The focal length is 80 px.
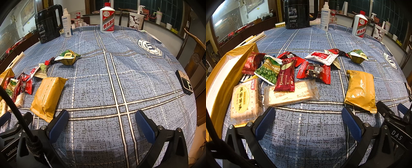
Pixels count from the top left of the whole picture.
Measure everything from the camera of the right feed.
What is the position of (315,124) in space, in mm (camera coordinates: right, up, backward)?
(10, -55, -100)

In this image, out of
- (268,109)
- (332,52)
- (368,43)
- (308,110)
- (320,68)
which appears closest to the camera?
(268,109)

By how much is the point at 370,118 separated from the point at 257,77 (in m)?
0.23

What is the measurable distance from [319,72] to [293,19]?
398 mm

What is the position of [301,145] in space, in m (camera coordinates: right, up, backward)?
(-0.008, -0.080, -0.083)

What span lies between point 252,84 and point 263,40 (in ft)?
1.00

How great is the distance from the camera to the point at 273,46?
0.24 meters

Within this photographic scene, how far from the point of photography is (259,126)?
6.3 cm

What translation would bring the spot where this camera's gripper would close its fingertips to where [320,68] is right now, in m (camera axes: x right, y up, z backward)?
(0.021, 0.063, -0.005)

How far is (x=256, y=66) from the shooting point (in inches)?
6.33

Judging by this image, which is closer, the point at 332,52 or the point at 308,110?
the point at 308,110

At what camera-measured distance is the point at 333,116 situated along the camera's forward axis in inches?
4.22

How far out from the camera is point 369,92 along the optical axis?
0.332 ft

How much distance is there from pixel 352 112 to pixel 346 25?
1.47 meters

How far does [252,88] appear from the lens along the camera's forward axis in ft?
0.37

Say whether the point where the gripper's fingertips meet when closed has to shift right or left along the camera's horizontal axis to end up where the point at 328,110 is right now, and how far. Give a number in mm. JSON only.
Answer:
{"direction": "right", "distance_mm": 31}

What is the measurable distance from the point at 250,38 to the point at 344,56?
1.773ft

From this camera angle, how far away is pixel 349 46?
23.5 cm

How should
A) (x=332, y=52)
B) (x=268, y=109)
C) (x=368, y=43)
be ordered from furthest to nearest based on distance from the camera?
(x=368, y=43) > (x=332, y=52) > (x=268, y=109)

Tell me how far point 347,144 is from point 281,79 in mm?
147

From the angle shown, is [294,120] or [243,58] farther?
[243,58]

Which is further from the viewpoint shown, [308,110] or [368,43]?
[368,43]

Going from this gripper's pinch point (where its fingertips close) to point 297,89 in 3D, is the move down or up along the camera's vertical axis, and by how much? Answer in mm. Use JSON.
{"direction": "up", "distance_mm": 29}

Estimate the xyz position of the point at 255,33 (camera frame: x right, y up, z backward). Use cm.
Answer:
(-92.7, 89.9, -92.7)

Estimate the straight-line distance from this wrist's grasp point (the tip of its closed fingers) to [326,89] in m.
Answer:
0.04

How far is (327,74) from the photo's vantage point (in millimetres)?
139

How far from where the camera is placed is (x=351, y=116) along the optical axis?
8.0cm
